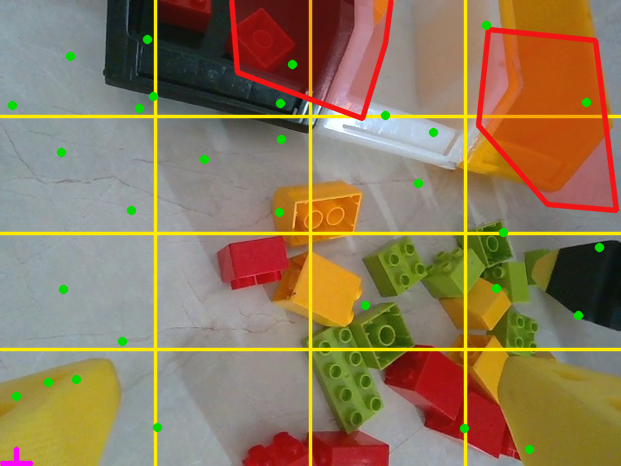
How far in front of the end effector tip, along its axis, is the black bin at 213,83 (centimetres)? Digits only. 15.9
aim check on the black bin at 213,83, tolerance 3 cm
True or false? False.
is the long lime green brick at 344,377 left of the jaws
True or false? False.
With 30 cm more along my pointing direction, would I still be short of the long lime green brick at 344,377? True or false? False.
